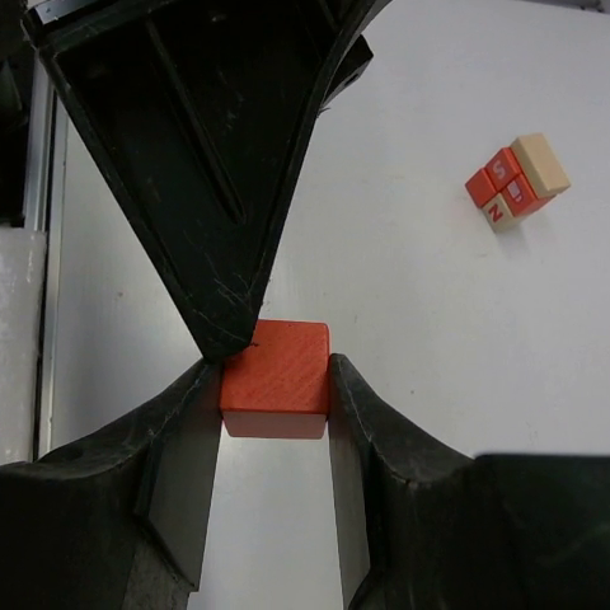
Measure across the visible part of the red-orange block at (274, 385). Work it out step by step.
Real size ≈ 3.5 cm
Edges: (273, 438), (276, 321)
Size in pixels = √((276 - 273)² + (438 - 321)²) = 117 px
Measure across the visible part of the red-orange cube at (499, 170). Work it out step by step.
Real size ≈ 2.9 cm
Edges: (490, 178), (515, 157)
Size in pixels = √((515 - 490)² + (178 - 157)²) = 33 px
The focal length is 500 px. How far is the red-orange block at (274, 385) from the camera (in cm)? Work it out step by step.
Depth = focal length · real size / size in pixels = 500 · 3.5 / 117 = 15.0 cm
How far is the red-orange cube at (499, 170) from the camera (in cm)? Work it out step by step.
Depth = focal length · real size / size in pixels = 500 · 2.9 / 33 = 43.9 cm
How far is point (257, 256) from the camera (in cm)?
12.5
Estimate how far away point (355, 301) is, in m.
0.44
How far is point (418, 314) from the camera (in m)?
0.45
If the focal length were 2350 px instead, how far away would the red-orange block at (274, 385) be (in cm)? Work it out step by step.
Depth = focal length · real size / size in pixels = 2350 · 3.5 / 117 = 70.3 cm
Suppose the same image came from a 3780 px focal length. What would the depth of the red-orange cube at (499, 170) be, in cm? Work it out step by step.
Depth = focal length · real size / size in pixels = 3780 · 2.9 / 33 = 332.2 cm
